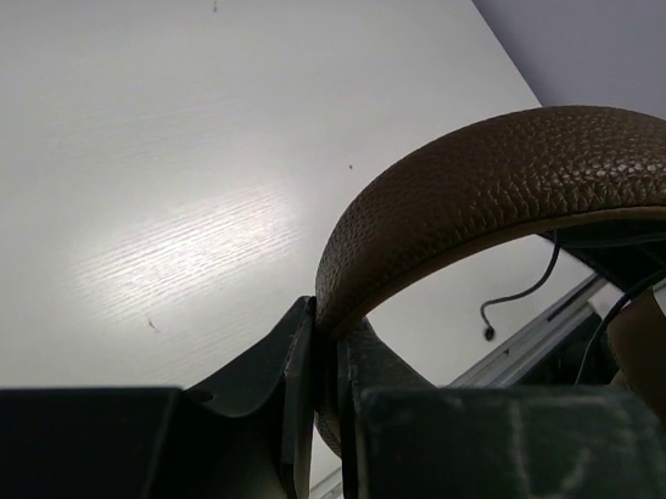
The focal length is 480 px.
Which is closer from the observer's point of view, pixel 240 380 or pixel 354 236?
pixel 240 380

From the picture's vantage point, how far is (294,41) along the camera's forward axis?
1.933ft

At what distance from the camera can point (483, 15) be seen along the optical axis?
0.789 meters

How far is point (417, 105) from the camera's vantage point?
0.635 meters

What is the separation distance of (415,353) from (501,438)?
481 mm

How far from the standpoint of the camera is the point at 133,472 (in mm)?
33

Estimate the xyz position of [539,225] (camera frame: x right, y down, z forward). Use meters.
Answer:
(0.040, -0.005, 0.092)

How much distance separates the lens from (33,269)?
15.18 inches

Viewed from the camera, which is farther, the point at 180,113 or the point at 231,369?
the point at 180,113

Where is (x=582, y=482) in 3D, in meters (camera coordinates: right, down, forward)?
(0.016, 0.015, 0.029)

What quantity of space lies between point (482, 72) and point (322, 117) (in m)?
0.311

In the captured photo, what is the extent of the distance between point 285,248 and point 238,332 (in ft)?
0.322

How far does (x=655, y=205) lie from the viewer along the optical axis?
3.44 inches

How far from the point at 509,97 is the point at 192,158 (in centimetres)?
50.0

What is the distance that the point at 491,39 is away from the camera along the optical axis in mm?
763

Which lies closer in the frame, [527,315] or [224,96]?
[224,96]

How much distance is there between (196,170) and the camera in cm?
47.4
